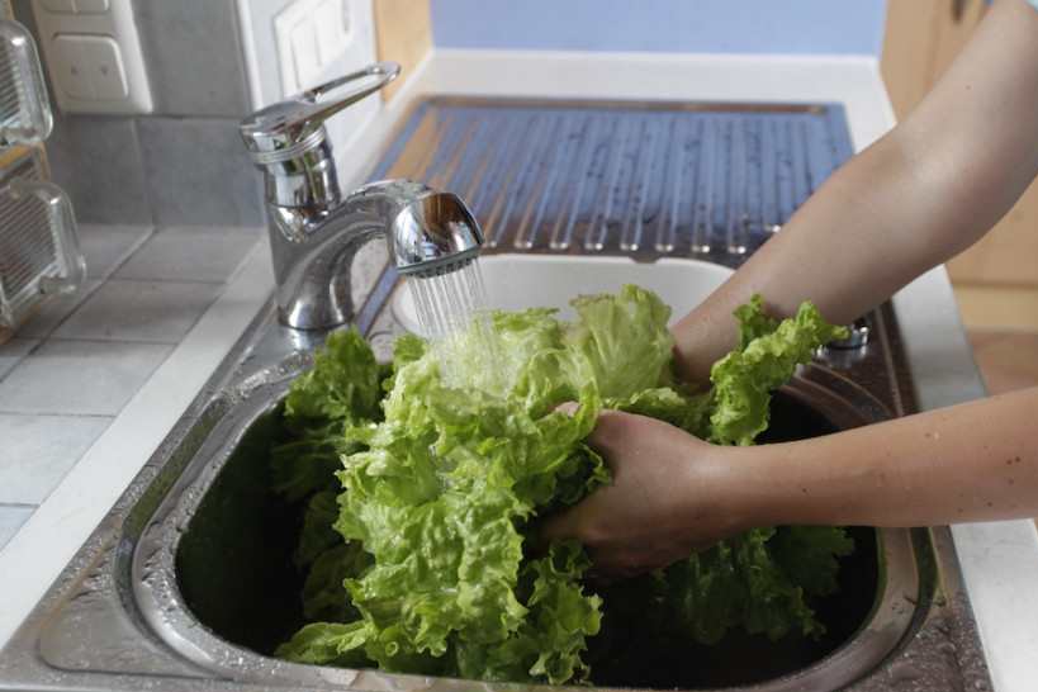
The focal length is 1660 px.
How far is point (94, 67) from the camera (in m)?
1.047
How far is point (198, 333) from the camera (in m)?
0.989
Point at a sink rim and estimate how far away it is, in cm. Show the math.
Pixel: (283, 672)
Edge pixels: (131, 570), (910, 627)
Apparent size = sqrt((910 - 131)**2 + (627 - 570)**2) = 781 px
Real size ~ 36.6 cm
Distance = focal length * real size / apparent size = 1660 * 36.6 / 781 = 77.8 cm
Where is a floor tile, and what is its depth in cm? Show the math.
Pixel: (140, 311)
Edge pixels: (56, 330), (218, 292)
Apparent size = sqrt((218 - 56)**2 + (330 - 292)**2) = 166 px
Real size ~ 10.2 cm
Distance = focal length * real size / apparent size = 1660 * 10.2 / 166 = 102.0 cm
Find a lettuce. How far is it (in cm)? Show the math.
Pixel: (511, 473)
Edge pixels: (303, 534), (840, 331)
Apparent size = sqrt((840 - 303)**2 + (534 - 331)**2) = 574 px
Real size ~ 27.7 cm
Distance = focal length * real size / apparent size = 1660 * 27.7 / 574 = 80.1 cm
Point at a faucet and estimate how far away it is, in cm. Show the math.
Pixel: (339, 219)
Edge pixels: (270, 108), (417, 275)
Apparent size = sqrt((417 - 270)**2 + (275 - 108)**2) = 222 px
Real size ~ 12.3 cm
Distance = focal length * real size / apparent size = 1660 * 12.3 / 222 = 92.0 cm
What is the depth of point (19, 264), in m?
0.947
